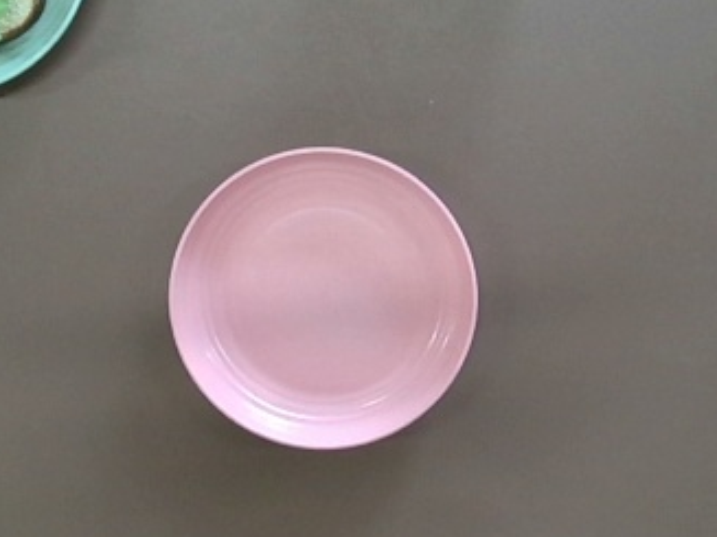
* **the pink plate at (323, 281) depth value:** 56.8 cm
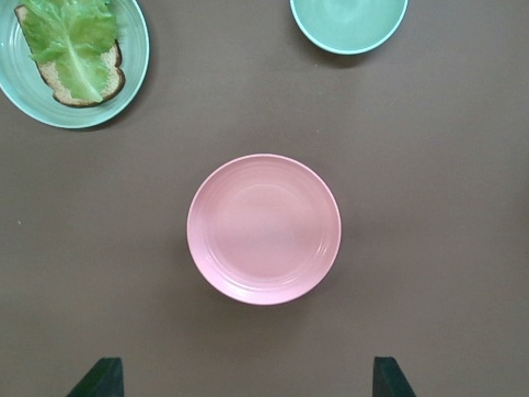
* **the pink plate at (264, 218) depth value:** 56.8 cm
